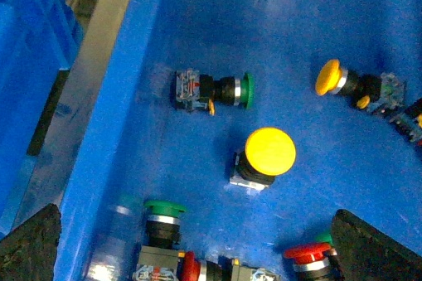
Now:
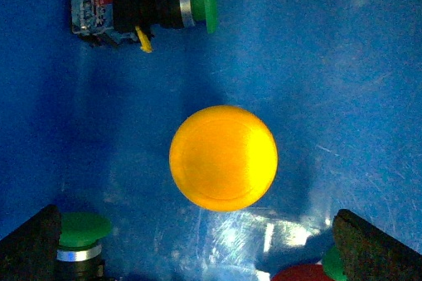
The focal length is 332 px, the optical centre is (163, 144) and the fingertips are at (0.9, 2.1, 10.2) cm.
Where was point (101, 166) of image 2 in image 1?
[177, 178]
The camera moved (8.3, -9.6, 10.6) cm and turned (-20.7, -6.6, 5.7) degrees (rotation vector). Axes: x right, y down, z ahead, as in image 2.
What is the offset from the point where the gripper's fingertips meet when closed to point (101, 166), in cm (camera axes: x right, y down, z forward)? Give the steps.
Match in image 1: (177, 178)
Lens distortion: small
With the camera's turn undone = (177, 178) rotated by (20.7, 6.6, -5.7) degrees = (214, 52)
Disparity in y = 52 - 166 = -114 px
Pixels from centre = 52 - 144 = -92 px
Depth = (focal length * move down - pixels from centre * move ahead) / disparity = (332 * (-9.6) - (-92) * 10.6) / (-114) = (-3187.2 - (-975.2)) / (-114) = -2212 / (-114) = 19.4 cm
Right of the camera = (x - centre x) * depth / focal length = (101 - 163) * 19.4 / 332 = -3.6 cm
Down from the camera = (y - centre y) * depth / focal length = (166 - 144) * 19.4 / 332 = 1.3 cm
Offset = (right, down, depth) - fingertips = (-3.6, 1.3, 19.4) - (0.9, 2.1, 10.2) = (-4.5, -0.8, 9.2) cm
Between the fingers? no
